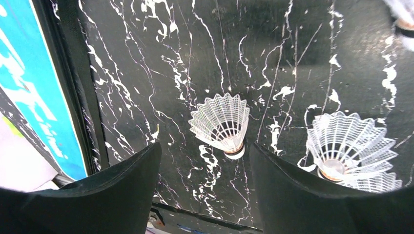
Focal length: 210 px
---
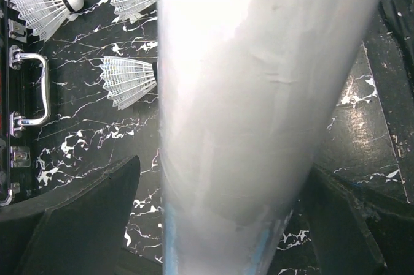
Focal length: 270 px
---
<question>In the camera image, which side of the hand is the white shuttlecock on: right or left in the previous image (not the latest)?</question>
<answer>right</answer>
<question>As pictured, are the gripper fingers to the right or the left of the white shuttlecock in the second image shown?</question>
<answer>right</answer>
